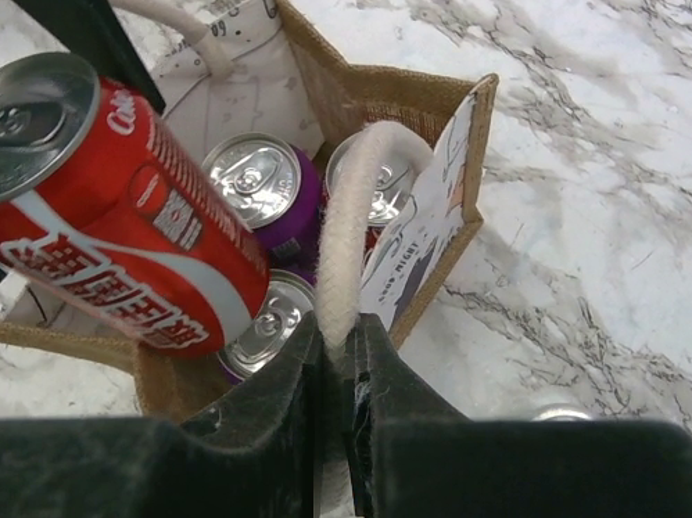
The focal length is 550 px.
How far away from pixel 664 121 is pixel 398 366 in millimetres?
376

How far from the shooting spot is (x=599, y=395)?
0.334m

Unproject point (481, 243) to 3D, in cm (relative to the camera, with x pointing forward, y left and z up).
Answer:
(37.2, -9.3, 1.1)

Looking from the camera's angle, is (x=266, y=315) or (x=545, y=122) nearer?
(x=266, y=315)

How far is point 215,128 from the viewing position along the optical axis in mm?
321

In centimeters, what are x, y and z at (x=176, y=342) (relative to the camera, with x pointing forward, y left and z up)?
(21.2, 6.5, -3.2)

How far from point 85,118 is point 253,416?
10.6cm

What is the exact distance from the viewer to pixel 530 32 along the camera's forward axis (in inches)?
16.41

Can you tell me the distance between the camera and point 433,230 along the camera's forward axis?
283mm

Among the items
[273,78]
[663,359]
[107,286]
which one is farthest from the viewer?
[663,359]

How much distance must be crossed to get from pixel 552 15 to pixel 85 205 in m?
0.399

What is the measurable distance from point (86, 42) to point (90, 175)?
4.7cm

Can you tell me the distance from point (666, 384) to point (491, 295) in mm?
119

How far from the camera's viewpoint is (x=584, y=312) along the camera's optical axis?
0.350 meters

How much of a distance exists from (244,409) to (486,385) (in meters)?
0.289

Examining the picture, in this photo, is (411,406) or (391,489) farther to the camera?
(411,406)

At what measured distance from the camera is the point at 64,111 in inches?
5.86

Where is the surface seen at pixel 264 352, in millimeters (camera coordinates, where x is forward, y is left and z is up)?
(251, 37, -43)

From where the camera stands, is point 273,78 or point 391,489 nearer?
point 391,489

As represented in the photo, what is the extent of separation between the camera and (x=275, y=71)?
30.3cm

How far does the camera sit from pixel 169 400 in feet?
0.743

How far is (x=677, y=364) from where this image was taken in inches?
13.09

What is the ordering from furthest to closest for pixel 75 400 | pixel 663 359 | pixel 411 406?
pixel 75 400 > pixel 663 359 > pixel 411 406
